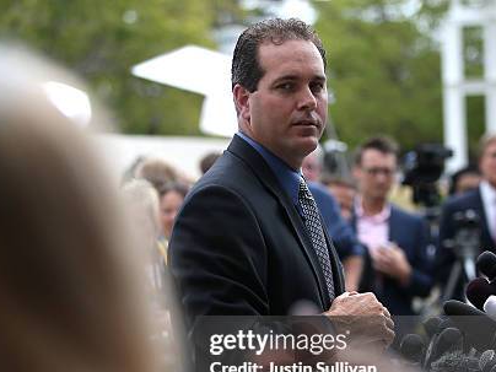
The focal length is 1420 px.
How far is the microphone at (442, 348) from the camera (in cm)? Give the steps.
Edge pixels: (423, 362), (462, 337)
Real span parallel to the image plane ≈ 10.3 cm
Span in pixels = √((462 - 423)² + (362 - 337)²) = 46 px
Distance = focal length · real span / span in pixels = 1420 · 10.3 / 46 = 318.0 cm
